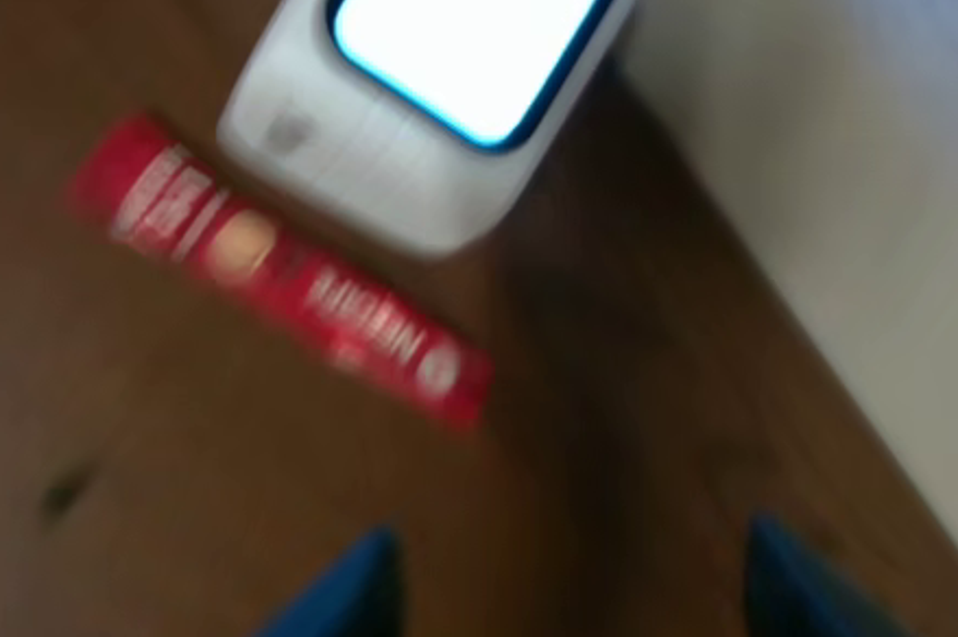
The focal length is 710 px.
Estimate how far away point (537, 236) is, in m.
0.307
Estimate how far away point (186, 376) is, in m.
0.237
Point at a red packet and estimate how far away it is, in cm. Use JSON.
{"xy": [169, 212], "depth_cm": 23.5}
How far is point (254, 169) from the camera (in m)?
0.248
